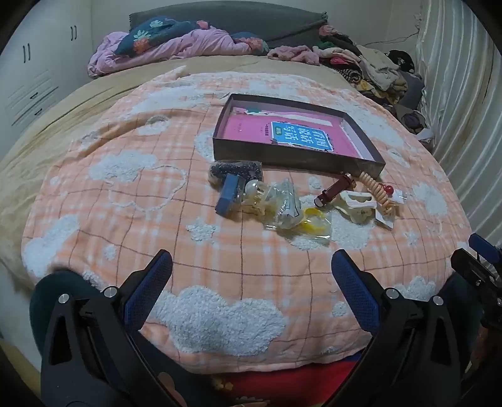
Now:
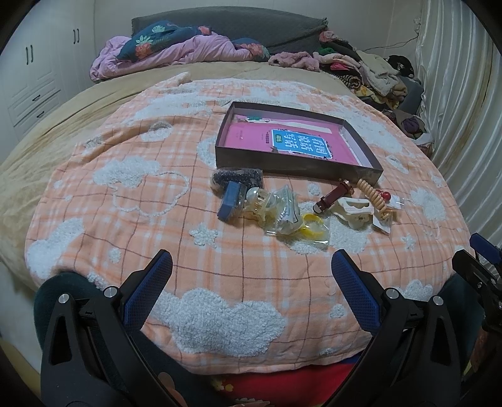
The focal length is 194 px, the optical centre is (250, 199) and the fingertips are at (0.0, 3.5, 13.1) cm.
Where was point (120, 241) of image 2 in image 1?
[115, 237]
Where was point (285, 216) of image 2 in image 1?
[285, 210]
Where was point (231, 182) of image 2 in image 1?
[229, 174]
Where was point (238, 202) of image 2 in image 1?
[236, 195]
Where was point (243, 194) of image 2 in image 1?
[242, 187]
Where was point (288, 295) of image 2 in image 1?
[289, 293]
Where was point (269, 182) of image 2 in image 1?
[268, 175]
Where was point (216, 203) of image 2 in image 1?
[214, 196]
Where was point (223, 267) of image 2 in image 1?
[221, 264]
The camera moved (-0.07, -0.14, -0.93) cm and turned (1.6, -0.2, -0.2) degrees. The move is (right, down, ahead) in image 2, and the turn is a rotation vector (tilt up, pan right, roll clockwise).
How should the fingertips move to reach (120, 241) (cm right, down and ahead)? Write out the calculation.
Same point in image 1: (115, 237)
Lens distortion: too large to triangulate
Estimated depth: about 20.8 cm
Right of the camera: about -17.1 cm
Down from the camera: about 5.5 cm
From the fingertips = (right, down, depth) - fingertips = (-17.1, 5.5, 20.8) - (0.0, 3.5, 13.1) = (-17.1, 2.0, 7.7) cm
Between the fingers? no
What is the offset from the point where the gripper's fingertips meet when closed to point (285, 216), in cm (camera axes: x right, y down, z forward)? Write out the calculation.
Same point in image 1: (285, 210)
Lens distortion: small
Corrected for the turn = (285, 210) rotated by (-1.6, 0.2, 0.2) degrees = (286, 216)
Parallax in x = 286 - 285 = 1 px, too small to triangulate
Estimated depth: about 21.8 cm
Right of the camera = (x - centre x) * depth / focal length = (285 - 250) * 21.8 / 194 = 3.9 cm
Down from the camera = (y - centre y) * depth / focal length = (216 - 199) * 21.8 / 194 = 1.9 cm
From the fingertips = (right, down, depth) - fingertips = (3.9, 1.9, 21.8) - (0.0, 3.5, 13.1) = (3.9, -1.6, 8.7) cm
Between the fingers? no
